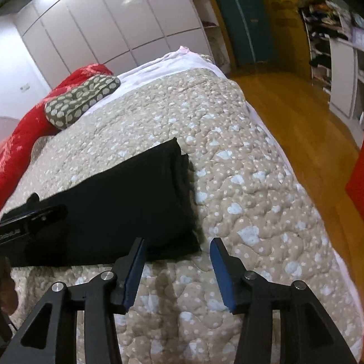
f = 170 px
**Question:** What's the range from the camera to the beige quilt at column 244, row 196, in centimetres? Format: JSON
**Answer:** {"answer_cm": 15.7}

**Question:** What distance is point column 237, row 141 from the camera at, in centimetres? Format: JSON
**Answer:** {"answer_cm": 21.4}

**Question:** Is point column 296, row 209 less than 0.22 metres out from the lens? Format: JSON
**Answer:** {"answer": true}

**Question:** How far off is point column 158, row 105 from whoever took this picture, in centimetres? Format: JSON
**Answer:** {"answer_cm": 37.0}

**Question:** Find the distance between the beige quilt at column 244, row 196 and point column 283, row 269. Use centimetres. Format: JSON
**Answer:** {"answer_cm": 7.7}

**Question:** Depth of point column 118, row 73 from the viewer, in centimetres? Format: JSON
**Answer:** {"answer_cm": 179.0}

